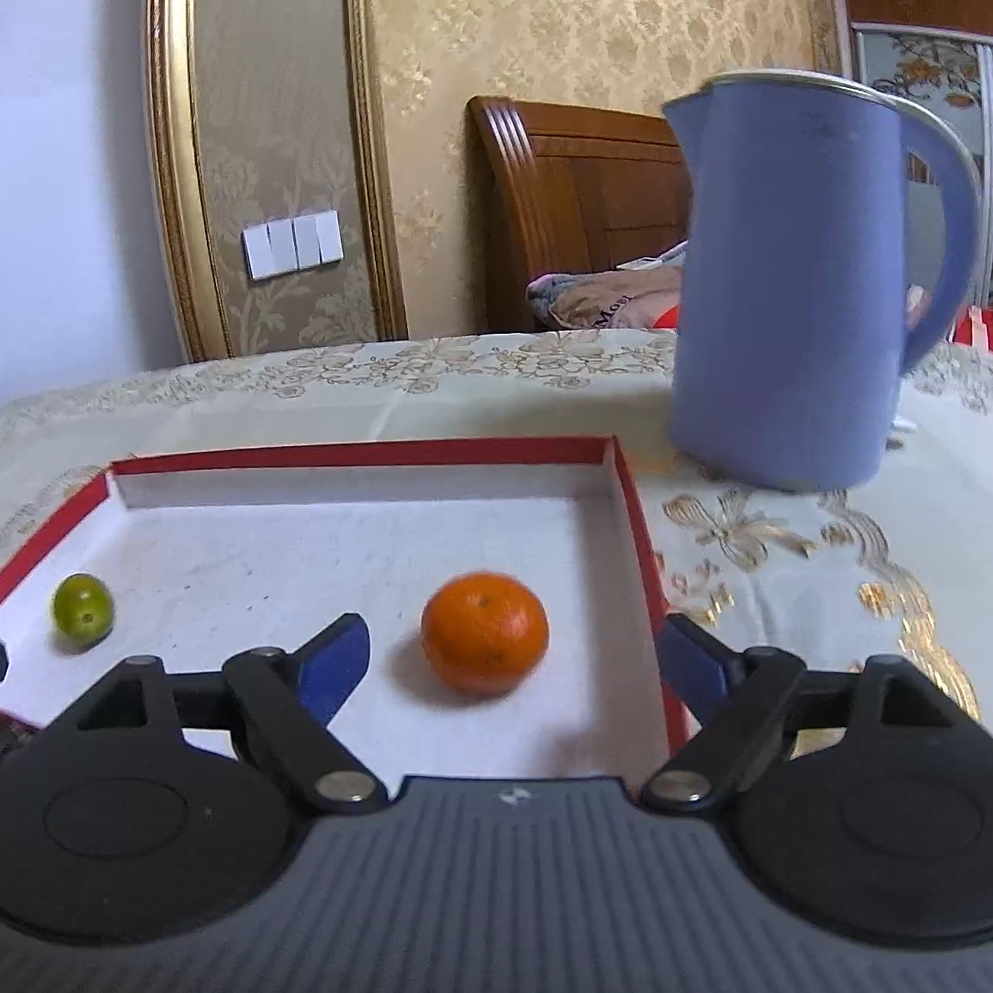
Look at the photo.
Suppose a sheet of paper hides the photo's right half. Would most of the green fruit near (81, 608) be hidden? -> No.
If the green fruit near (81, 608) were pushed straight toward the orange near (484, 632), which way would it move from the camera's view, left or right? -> Right.
